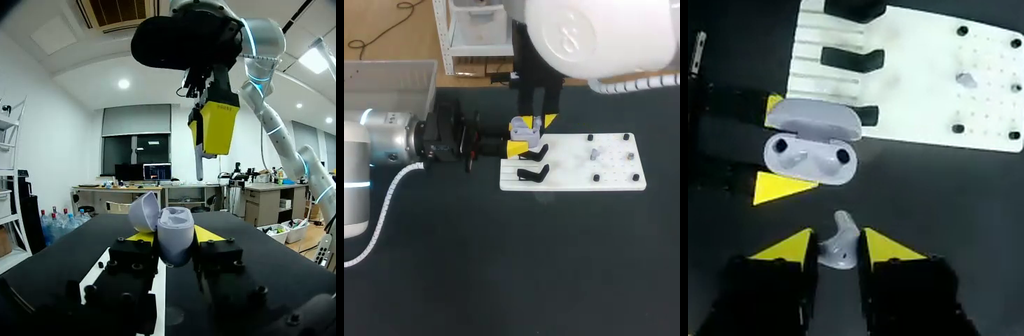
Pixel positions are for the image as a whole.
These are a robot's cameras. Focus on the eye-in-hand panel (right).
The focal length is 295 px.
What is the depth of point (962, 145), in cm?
32.5
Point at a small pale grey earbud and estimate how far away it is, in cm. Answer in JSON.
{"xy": [836, 252], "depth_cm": 10.4}
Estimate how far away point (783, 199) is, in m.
0.33
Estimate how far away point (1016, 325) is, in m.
0.32
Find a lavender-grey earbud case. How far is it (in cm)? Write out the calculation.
Location: (811, 152)
Edge pixels: (806, 179), (816, 100)
Apparent size = √((816 - 806)² + (179 - 100)²) = 80 px
True size ≈ 4.1 cm
Distance = focal length · true size / apparent size = 295 · 4.1 / 80 = 15.1 cm
